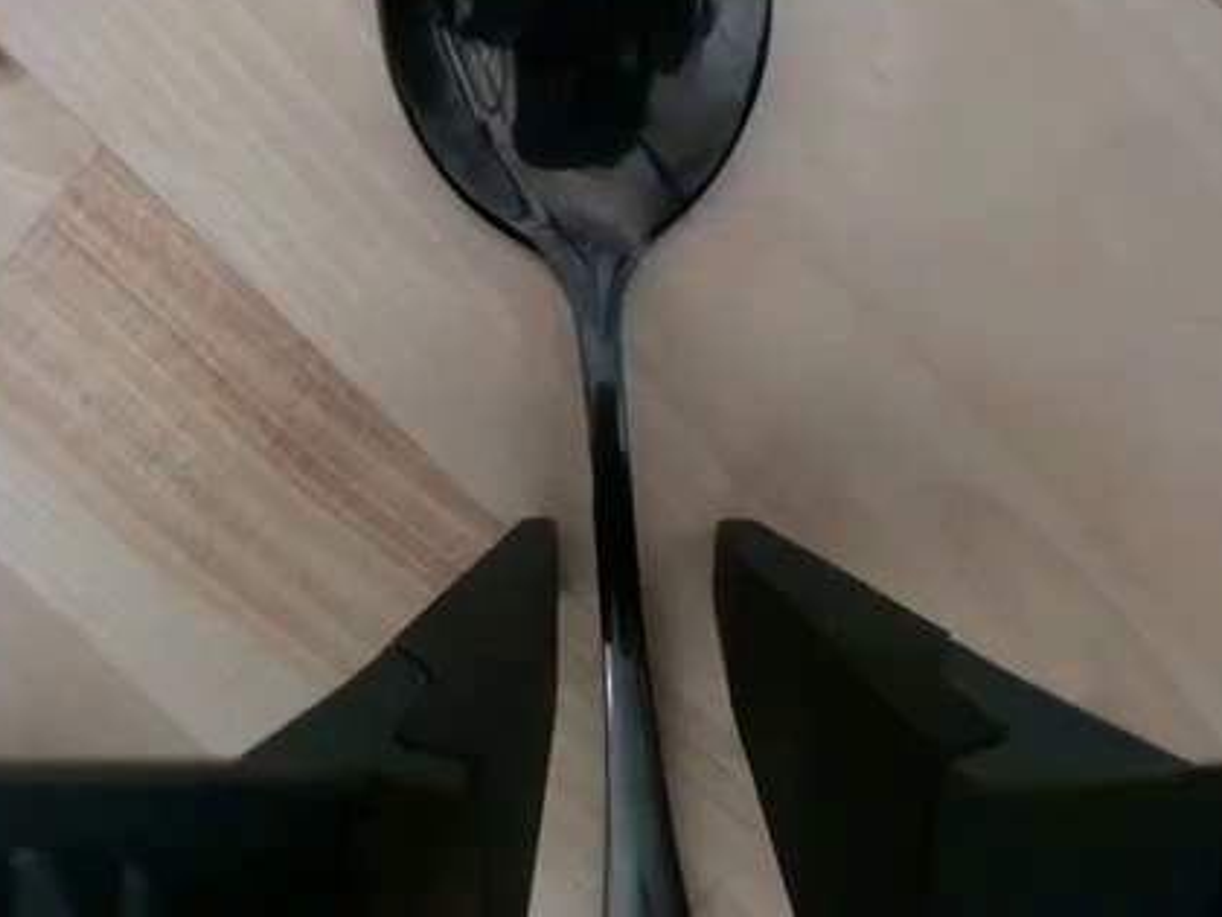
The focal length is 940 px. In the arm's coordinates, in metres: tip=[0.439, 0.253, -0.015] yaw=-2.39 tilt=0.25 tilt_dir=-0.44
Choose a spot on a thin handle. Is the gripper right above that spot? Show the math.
Thin handle: at (612, 499)
Where the gripper would land: (661, 556)
Error right in the image ≈ -0.005 m
Error up in the image ≈ 0.008 m
Image right, in the arm's axes = (cos(yaw), sin(yaw)) = (cos(-2.39), sin(-2.39)) = (-0.731, -0.683)
Image up, in the arm's axes = (-sin(yaw), cos(yaw)) = (0.683, -0.731)
Move = error right × image right + error up × image up = -0.005 × (-0.731, -0.683) + 0.008 × (0.683, -0.731) = (0.009, -0.002) m
Target = tip + move = (0.439, 0.253) + (0.009, -0.002) = (0.448, 0.251) m
Length of the move = √(0.009² + (-0.002)²) = 0.009 m
Lined up (within 0.02 m)? 0.009 < 0.02, so yes
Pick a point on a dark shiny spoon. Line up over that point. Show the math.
Dark shiny spoon: at (574, 45)
Where the gripper would land: (661, 556)
Error right in the image ≈ -0.009 m
Error up in the image ≈ 0.055 m
Image right, in the arm's axes = (cos(yaw), sin(yaw)) = (cos(-2.39), sin(-2.39)) = (-0.731, -0.683)
Image up, in the arm's axes = (-sin(yaw), cos(yaw)) = (0.683, -0.731)
Move = error right × image right + error up × image up = -0.009 × (-0.731, -0.683) + 0.055 × (0.683, -0.731) = (0.044, -0.034) m
Target = tip + move = (0.439, 0.253) + (0.044, -0.034) = (0.483, 0.219) m
Length of the move = √(0.044² + (-0.034)²) = 0.056 m
Lined up to begin with (within 0.02 m)? 0.056 ≥ 0.02, so no
